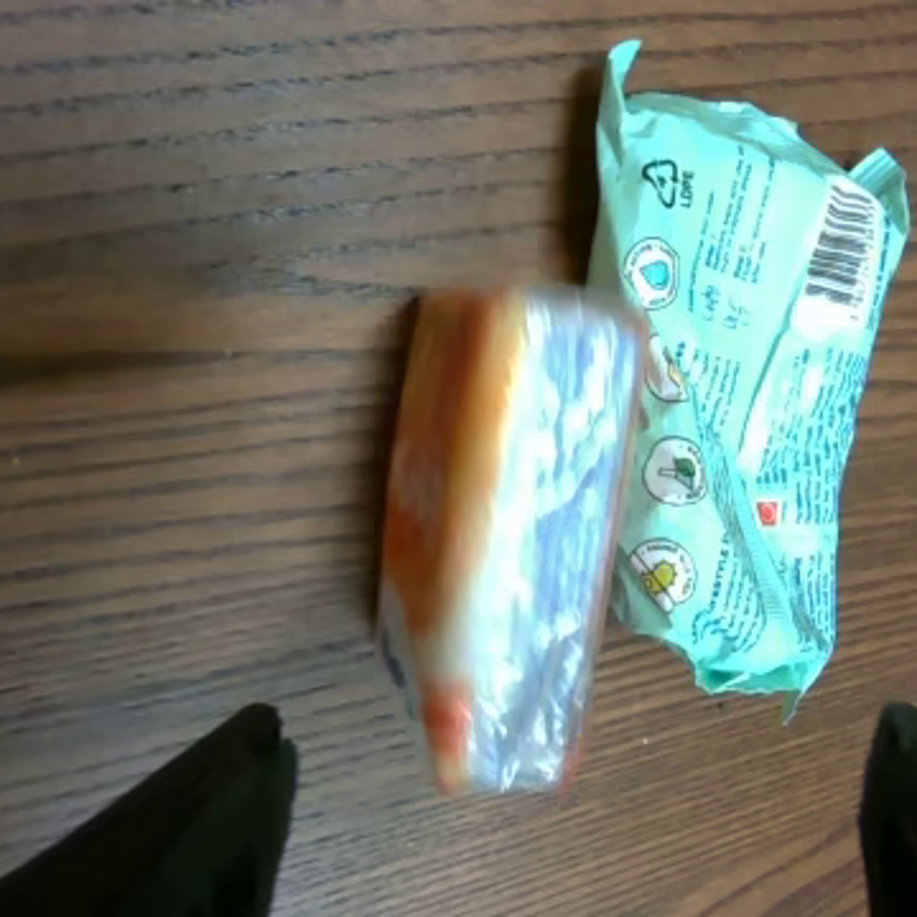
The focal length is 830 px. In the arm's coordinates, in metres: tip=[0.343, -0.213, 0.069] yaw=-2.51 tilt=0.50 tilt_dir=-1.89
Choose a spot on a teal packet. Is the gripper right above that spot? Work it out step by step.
Teal packet: at (742, 383)
Where the gripper would land: (464, 670)
Gap right in the image ≈ 0.068 m
Gap up in the image ≈ 0.037 m
Image right, in the arm's axes = (cos(yaw), sin(yaw)) = (cos(-2.51), sin(-2.51)) = (-0.807, -0.590)
Image up, in the arm's axes = (-sin(yaw), cos(yaw)) = (0.590, -0.807)
Move = gap right * image right + gap up * image up = 0.068 * (-0.807, -0.590) + 0.037 * (0.590, -0.807) = (-0.033, -0.070) m
New position = tip + move = (0.343, -0.213) + (-0.033, -0.070) = (0.310, -0.283) m
Length of the move = sqrt((-0.033)^2 + (-0.070)^2) = 0.077 m
Lined up (within 0.02 m)? 0.077 >= 0.02, so no
